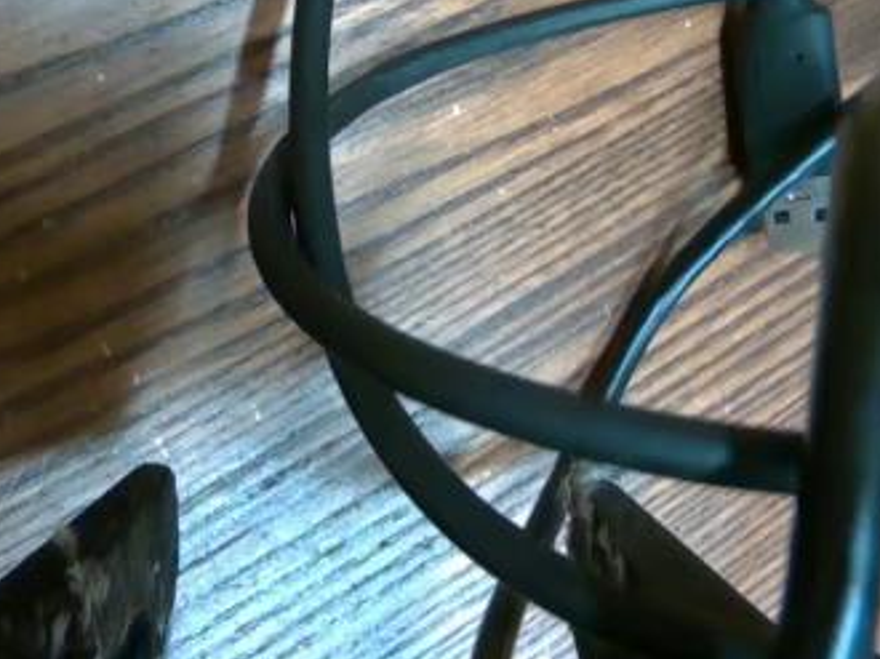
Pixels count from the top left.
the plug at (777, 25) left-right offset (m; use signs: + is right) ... 0.059
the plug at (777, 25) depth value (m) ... 0.129
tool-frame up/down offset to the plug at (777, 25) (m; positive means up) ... 0.040
